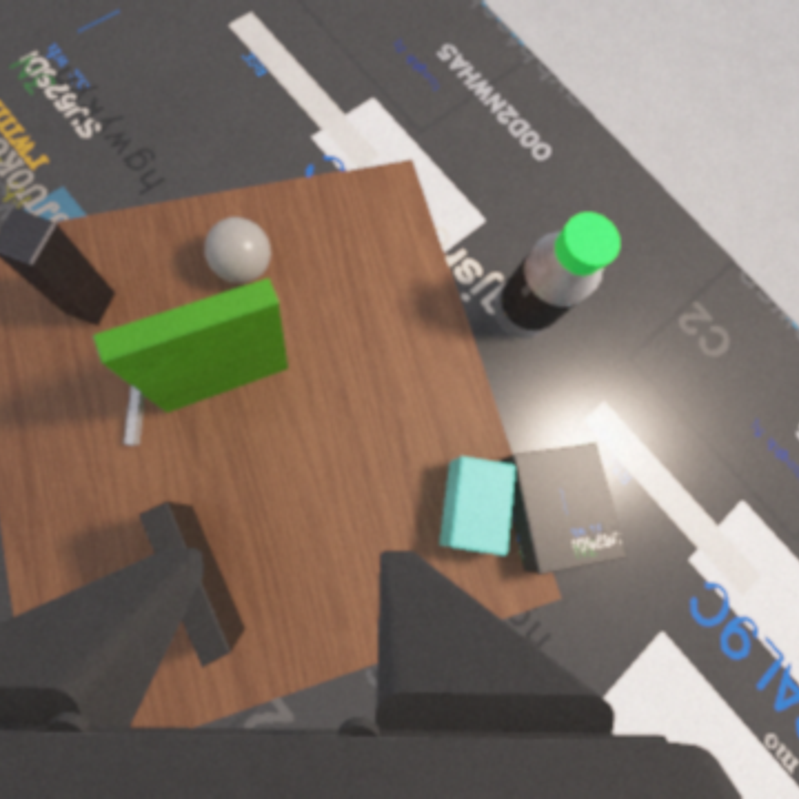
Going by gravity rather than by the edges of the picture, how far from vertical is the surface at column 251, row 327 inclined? About 0 deg.
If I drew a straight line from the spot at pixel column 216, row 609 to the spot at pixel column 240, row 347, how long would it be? About 13.0cm.
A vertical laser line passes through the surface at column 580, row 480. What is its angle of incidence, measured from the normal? About 0 deg.
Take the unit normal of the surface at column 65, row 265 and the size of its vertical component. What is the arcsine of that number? About 0 deg.
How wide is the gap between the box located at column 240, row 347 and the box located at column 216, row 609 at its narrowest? About 5.8cm.
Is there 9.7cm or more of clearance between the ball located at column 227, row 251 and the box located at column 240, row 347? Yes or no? No.
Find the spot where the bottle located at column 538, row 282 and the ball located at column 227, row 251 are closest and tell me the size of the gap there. About 15.3cm.
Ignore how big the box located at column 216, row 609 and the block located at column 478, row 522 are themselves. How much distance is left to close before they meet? About 12.3cm.
